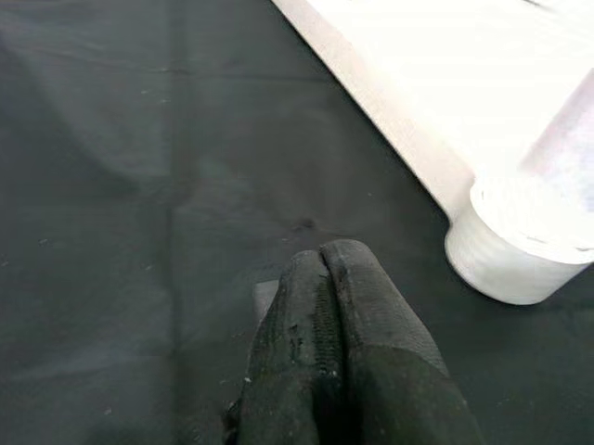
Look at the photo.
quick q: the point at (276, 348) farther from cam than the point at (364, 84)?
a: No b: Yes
a

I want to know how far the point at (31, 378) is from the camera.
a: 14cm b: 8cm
a

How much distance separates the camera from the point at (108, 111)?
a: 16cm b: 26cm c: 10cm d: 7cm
b

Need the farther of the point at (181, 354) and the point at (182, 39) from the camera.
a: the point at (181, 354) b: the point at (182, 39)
b

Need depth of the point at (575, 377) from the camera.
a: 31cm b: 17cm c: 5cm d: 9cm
b

